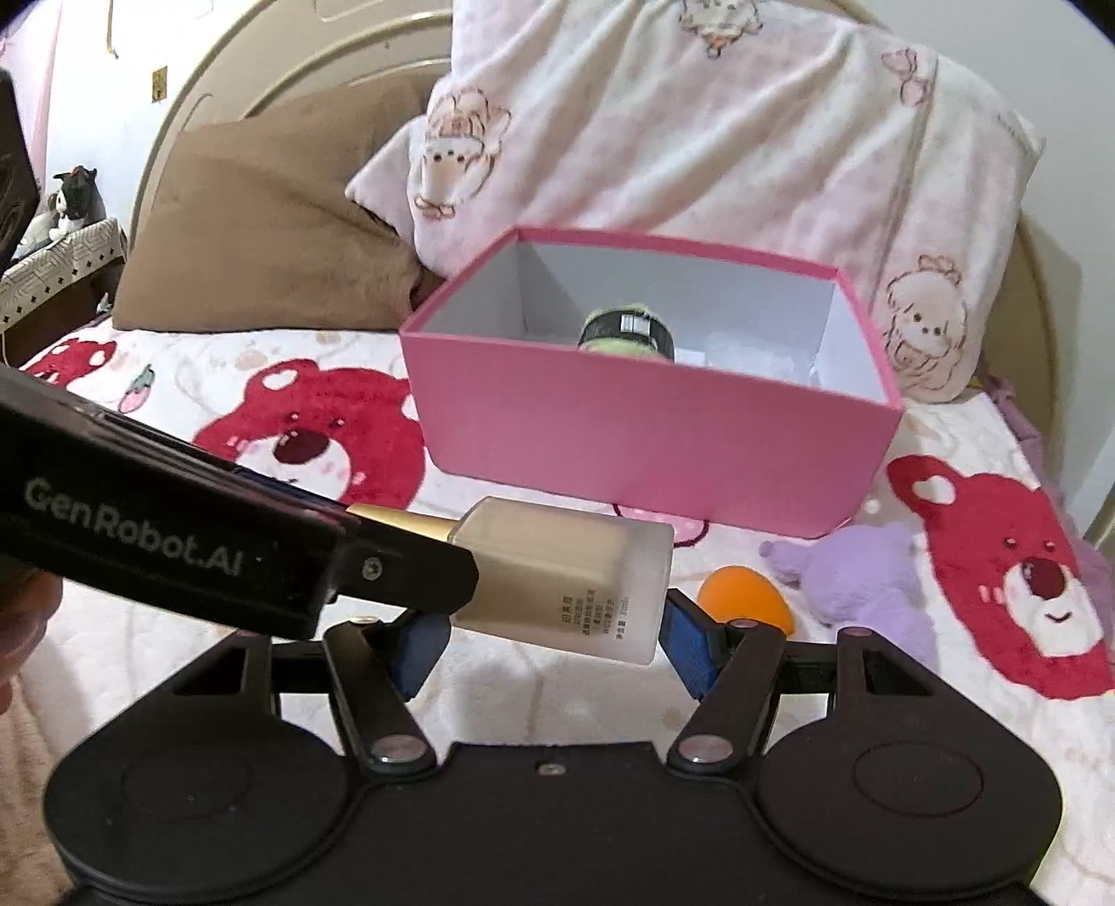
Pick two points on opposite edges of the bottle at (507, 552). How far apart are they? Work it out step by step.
Real size ~ 3.7 cm
Opposite edges: (495, 635), (516, 501)
Size in the image = sqrt((516 - 495)**2 + (635 - 501)**2) = 136 px
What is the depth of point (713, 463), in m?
0.278
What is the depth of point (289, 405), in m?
0.409
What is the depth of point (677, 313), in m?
0.426
